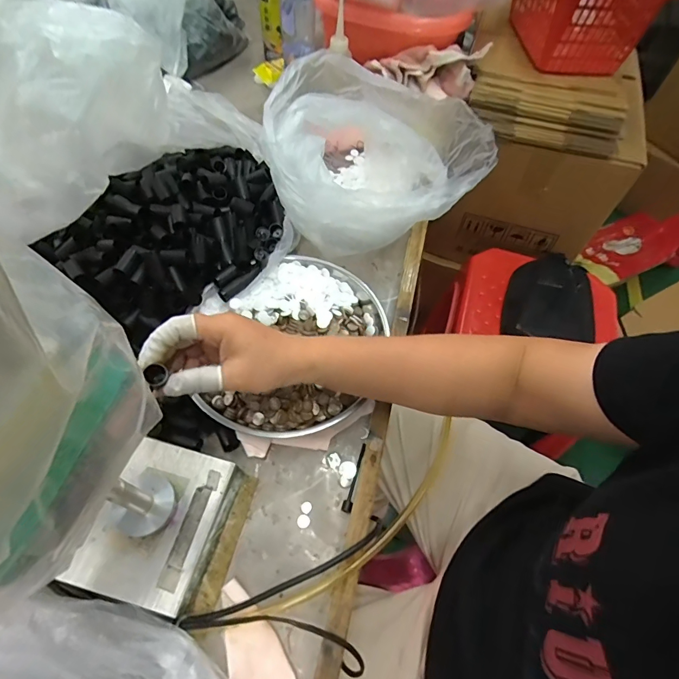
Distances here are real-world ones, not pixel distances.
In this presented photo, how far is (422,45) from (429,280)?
0.515 metres

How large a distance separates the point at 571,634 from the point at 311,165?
48.1 centimetres

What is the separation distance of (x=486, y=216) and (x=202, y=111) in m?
0.572

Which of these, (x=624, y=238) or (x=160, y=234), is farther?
(x=624, y=238)

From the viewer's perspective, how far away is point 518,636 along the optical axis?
274 mm

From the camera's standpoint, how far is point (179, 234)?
473mm

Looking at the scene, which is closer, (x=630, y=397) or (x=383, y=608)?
(x=630, y=397)

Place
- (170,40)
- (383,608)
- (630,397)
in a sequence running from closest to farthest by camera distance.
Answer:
(630,397), (383,608), (170,40)

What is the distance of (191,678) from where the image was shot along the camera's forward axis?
0.312m

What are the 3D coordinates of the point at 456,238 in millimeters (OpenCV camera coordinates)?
(266, -229, 932)

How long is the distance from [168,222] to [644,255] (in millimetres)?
1452

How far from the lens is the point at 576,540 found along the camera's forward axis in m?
0.258

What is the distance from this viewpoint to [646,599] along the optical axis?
209 mm

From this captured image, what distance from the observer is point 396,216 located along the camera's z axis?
50.5cm

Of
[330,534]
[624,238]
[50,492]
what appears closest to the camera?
[50,492]

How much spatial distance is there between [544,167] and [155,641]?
84.6 centimetres

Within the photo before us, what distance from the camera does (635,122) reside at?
67.0 cm

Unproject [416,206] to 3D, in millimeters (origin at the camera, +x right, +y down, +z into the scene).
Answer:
(96, -166, 513)

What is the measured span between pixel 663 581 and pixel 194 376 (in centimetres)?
31.2

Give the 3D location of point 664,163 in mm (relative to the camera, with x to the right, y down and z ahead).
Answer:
(1026, -556, 1299)

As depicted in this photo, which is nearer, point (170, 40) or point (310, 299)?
point (310, 299)

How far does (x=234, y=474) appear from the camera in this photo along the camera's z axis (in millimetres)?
380

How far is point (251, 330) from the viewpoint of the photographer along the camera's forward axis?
1.088ft
